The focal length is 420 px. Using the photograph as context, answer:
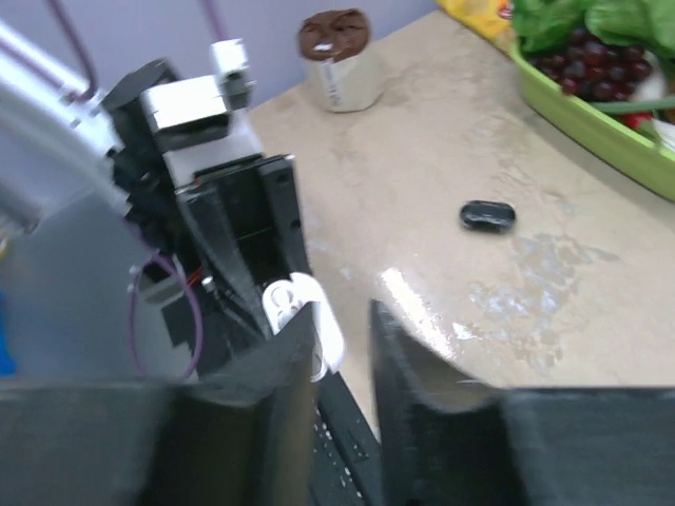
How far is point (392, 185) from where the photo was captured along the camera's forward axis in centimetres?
58.9

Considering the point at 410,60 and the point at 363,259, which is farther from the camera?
the point at 410,60

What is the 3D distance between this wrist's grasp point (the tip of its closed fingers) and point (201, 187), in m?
0.150

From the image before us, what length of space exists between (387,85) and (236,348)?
49.4cm

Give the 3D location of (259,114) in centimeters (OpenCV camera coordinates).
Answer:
(-15.3, -25.8, 73.6)

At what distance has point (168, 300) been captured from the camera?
0.560m

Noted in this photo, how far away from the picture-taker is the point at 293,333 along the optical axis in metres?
0.109

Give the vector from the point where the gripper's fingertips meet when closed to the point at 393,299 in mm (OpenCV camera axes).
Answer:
(59, 31, 349)

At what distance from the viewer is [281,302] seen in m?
0.262

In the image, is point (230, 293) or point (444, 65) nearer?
point (230, 293)

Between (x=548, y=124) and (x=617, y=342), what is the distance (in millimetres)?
320

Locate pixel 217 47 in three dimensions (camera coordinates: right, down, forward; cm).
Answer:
(-7.3, -12.0, 23.3)

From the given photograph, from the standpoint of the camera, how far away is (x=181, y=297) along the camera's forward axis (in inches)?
21.93

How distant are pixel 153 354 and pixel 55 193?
40.2cm

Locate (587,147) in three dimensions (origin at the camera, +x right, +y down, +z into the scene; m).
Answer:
(0.318, -0.148, 0.540)

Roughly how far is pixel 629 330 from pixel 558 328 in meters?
0.068

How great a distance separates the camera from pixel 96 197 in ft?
2.326

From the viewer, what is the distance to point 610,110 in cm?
46.9

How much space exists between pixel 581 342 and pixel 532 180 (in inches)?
8.72

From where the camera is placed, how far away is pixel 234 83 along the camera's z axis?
233mm

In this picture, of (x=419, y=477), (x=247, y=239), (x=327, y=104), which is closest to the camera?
(x=419, y=477)

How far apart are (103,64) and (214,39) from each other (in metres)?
0.172

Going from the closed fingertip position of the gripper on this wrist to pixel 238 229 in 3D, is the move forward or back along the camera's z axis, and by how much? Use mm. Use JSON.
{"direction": "forward", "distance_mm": 138}

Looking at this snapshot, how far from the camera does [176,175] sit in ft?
0.860

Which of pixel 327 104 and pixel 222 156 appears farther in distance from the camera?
pixel 327 104

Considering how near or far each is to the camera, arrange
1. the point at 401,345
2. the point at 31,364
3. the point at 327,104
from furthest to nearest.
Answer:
the point at 327,104, the point at 31,364, the point at 401,345

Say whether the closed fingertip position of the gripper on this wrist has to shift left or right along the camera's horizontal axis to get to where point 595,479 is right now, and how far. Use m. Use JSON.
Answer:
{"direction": "right", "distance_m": 0.019}
